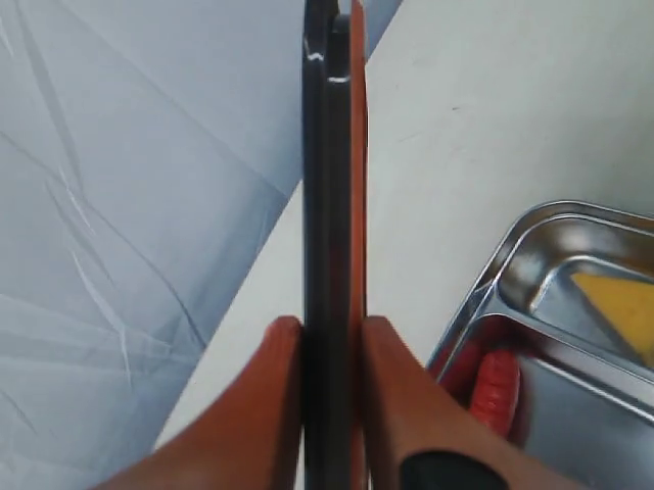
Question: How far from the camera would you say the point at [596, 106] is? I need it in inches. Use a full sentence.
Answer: From the viewpoint of this photo, the point at [596, 106] is 19.4 inches away.

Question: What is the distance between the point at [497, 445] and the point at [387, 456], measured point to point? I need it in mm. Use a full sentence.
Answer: The distance of the point at [497, 445] from the point at [387, 456] is about 17 millimeters.

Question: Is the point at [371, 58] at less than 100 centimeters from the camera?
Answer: yep

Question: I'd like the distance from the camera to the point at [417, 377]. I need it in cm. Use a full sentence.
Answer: The point at [417, 377] has a depth from the camera of 8.8 centimeters.

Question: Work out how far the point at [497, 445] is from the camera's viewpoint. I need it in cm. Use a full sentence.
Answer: Seen from the camera, the point at [497, 445] lies at a depth of 6.8 centimeters.

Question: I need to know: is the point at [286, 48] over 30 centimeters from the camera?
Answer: yep

